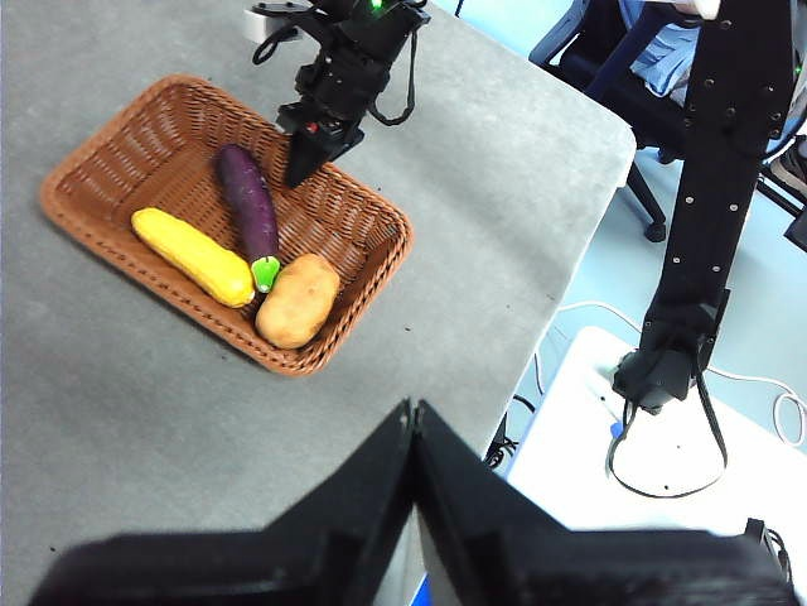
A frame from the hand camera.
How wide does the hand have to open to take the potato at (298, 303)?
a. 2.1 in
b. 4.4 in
a.
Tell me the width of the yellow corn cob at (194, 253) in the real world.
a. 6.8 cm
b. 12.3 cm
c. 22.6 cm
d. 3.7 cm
d.
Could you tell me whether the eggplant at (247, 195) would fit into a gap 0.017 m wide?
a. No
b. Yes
a.
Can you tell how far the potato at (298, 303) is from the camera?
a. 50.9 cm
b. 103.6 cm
a.
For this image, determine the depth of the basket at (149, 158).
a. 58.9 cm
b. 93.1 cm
a.
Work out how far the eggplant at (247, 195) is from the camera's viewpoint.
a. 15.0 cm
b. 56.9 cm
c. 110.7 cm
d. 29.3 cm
b.
